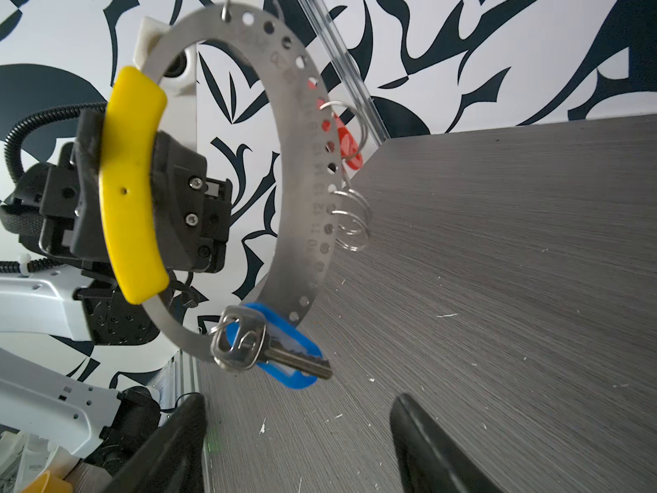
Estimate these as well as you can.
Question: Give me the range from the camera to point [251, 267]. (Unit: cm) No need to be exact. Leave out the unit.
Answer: 73

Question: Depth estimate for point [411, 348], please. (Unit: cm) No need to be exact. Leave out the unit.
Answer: 35

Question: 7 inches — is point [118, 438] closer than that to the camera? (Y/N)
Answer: N

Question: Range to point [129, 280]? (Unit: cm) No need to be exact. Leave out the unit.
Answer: 10

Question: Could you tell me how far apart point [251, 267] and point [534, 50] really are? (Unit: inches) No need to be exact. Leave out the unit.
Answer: 26

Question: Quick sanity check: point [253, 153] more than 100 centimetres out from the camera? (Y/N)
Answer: N

